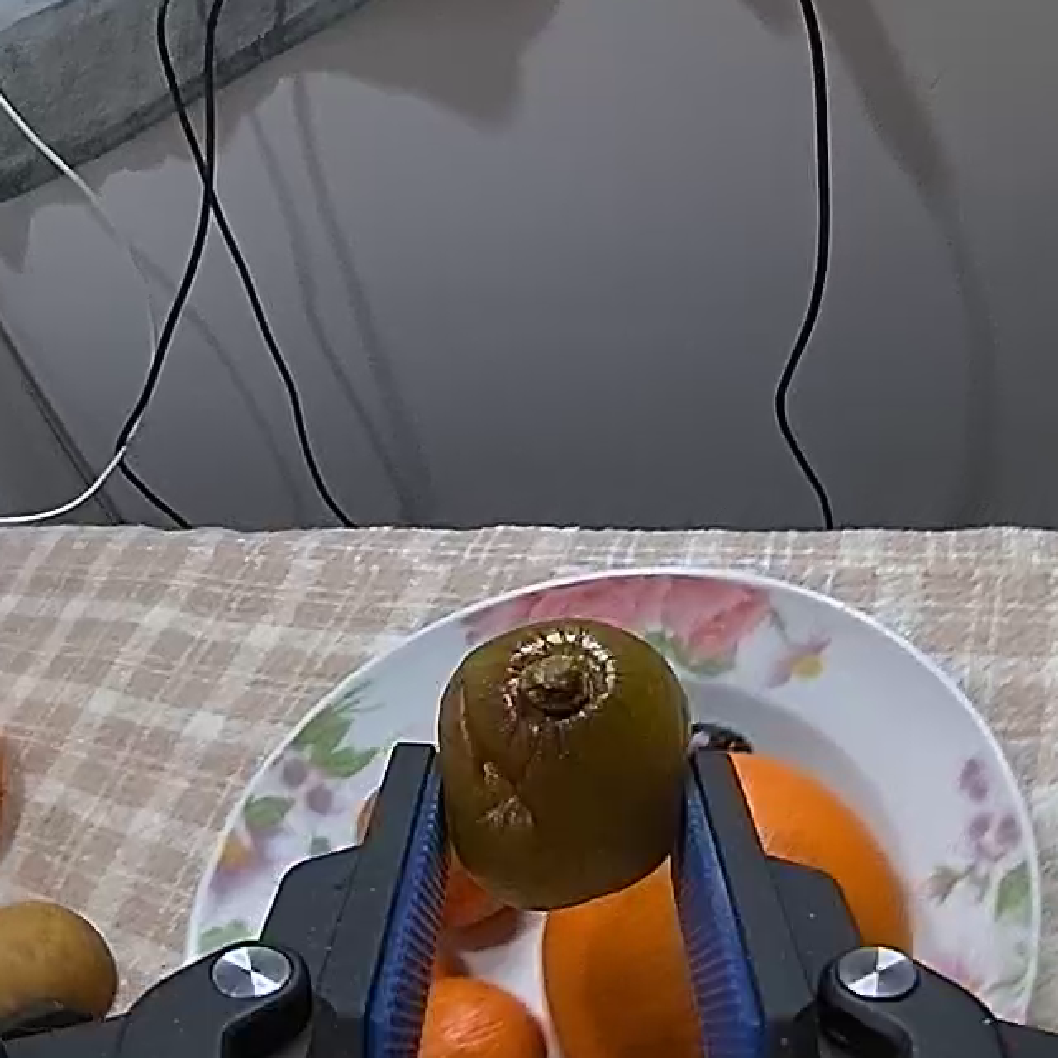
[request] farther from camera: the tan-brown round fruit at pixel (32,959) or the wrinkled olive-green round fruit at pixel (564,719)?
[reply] Farther: the tan-brown round fruit
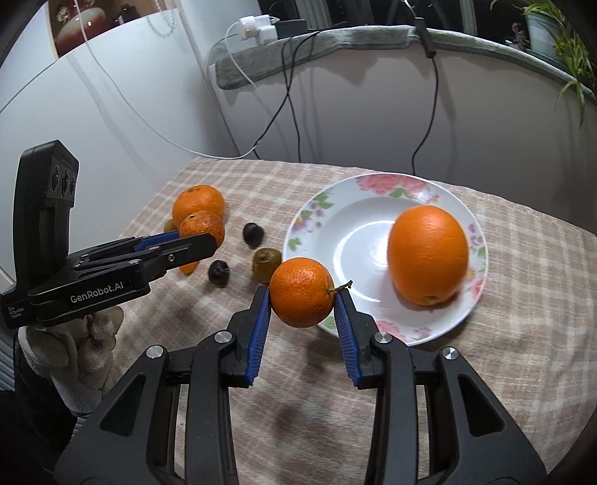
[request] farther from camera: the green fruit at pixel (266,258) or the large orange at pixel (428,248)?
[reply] Farther: the green fruit
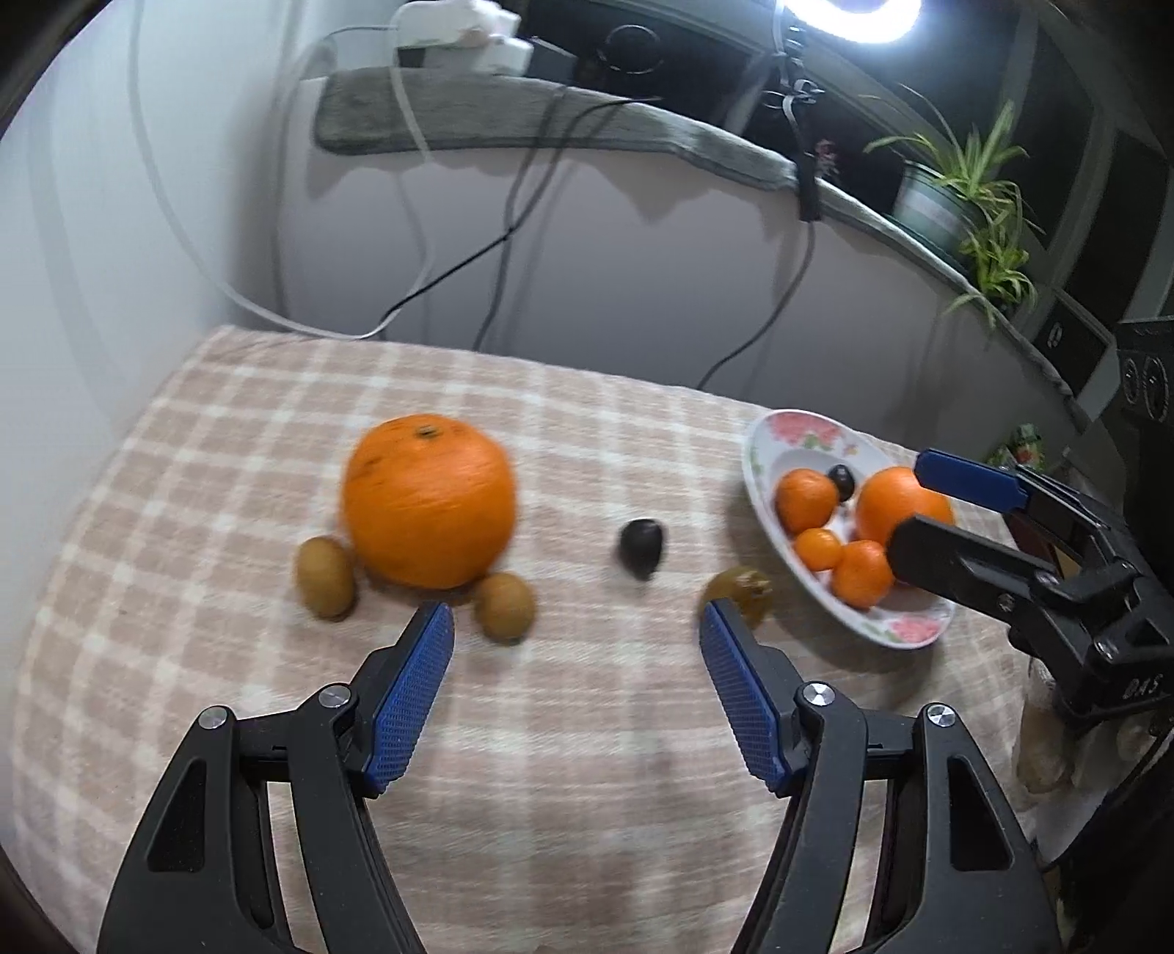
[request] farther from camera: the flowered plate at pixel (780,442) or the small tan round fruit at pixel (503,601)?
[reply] Farther: the flowered plate
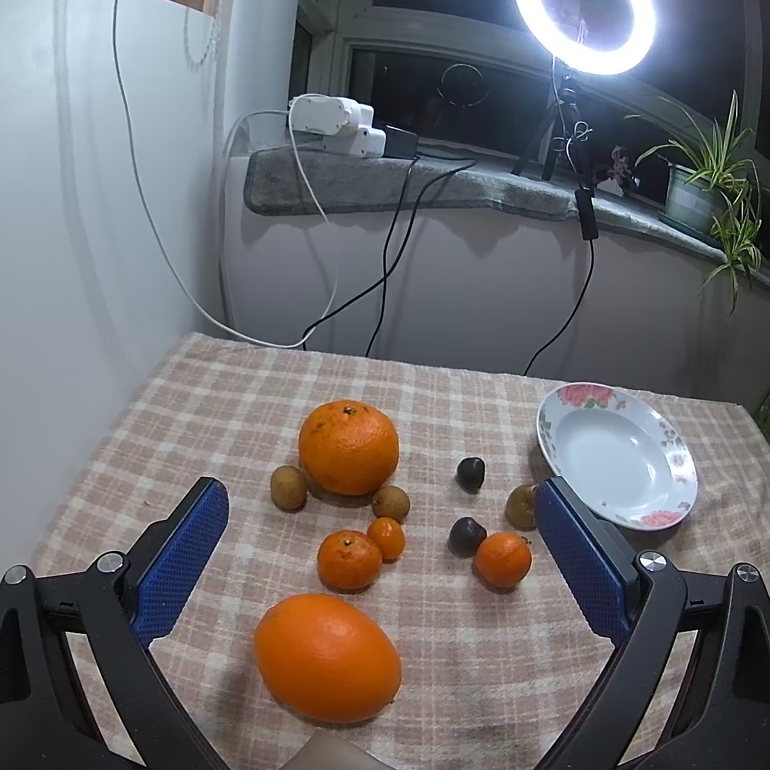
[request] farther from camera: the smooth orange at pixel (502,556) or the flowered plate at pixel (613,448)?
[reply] Farther: the flowered plate
